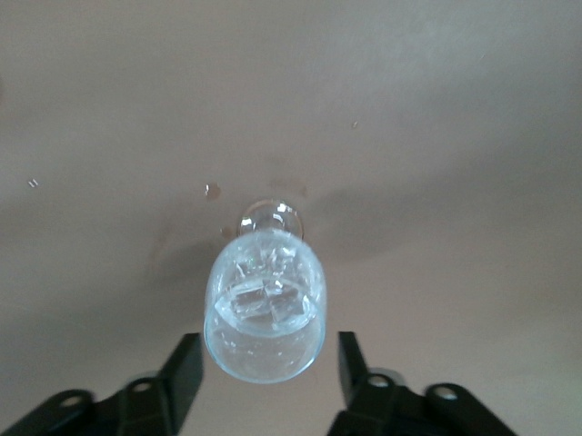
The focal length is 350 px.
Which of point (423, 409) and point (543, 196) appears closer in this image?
point (423, 409)

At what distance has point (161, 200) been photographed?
0.36 metres

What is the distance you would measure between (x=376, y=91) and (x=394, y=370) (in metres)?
0.32

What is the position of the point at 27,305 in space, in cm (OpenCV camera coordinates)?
(-29.6, 9.6, 38.9)

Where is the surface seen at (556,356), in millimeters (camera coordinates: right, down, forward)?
(322, 168, 426)

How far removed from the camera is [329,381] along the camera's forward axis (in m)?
0.42

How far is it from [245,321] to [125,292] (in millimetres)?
222

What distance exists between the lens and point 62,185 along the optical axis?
1.177 ft

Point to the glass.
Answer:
(264, 350)

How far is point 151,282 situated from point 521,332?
0.43m

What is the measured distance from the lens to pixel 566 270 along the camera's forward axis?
398 millimetres

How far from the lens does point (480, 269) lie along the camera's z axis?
15.53 inches

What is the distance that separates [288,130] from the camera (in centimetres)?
35.2

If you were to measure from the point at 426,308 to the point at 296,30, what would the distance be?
1.076 feet

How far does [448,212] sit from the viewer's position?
37.7 centimetres

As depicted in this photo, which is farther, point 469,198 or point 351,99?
point 469,198

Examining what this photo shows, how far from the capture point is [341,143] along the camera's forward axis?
14.05 inches

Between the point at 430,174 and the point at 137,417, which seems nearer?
the point at 137,417
